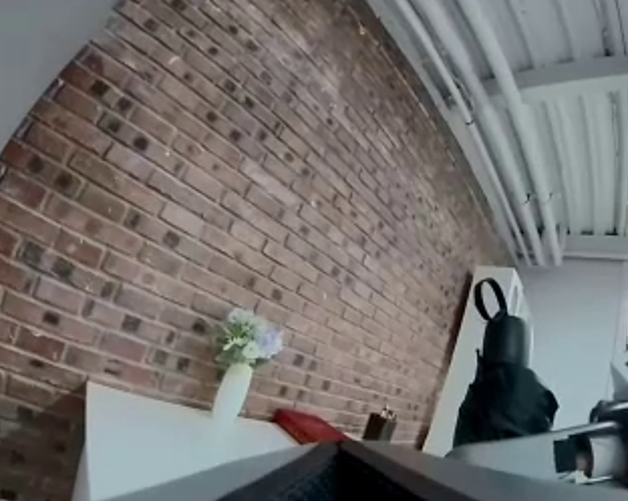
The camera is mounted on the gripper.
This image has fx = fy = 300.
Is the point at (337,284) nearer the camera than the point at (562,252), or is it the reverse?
the point at (337,284)
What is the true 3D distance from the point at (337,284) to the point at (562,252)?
9.0 feet
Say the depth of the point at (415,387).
5.1 feet
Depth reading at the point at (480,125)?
5.6 feet
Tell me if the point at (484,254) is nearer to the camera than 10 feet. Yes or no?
yes
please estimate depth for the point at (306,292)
3.5 feet
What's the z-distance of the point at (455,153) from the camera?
6.1 feet
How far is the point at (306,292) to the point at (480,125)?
5.1 feet
